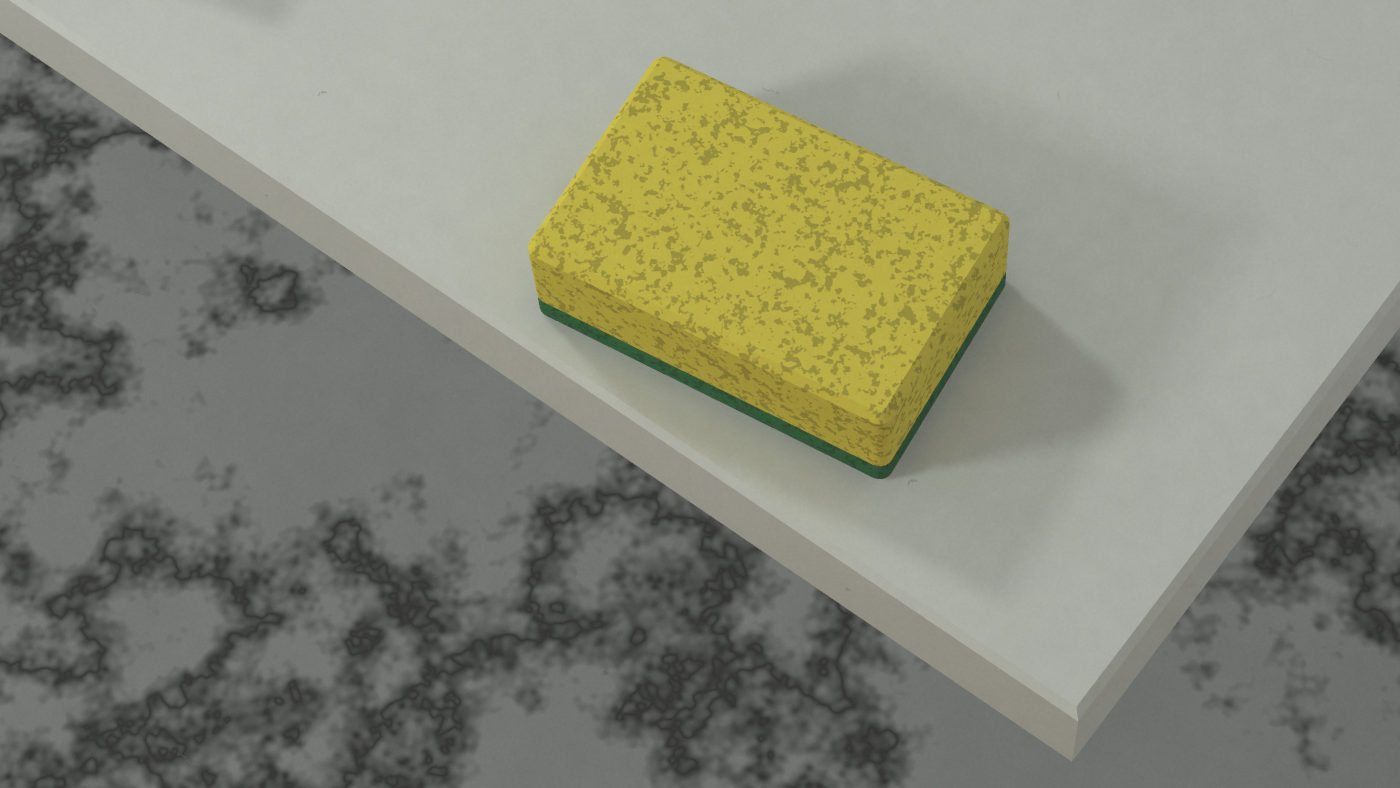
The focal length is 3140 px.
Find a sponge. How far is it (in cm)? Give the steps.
Location: (771, 265)
Endpoints: (580, 168), (961, 356)
Apparent size = √((961 - 580)² + (356 - 168)²) = 425 px
Physical size ≈ 10.1 cm
Distance = focal length · physical size / apparent size = 3140 · 10.1 / 425 = 74.6 cm
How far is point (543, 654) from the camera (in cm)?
155.5
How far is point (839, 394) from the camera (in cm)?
71.5
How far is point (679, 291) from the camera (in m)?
0.729
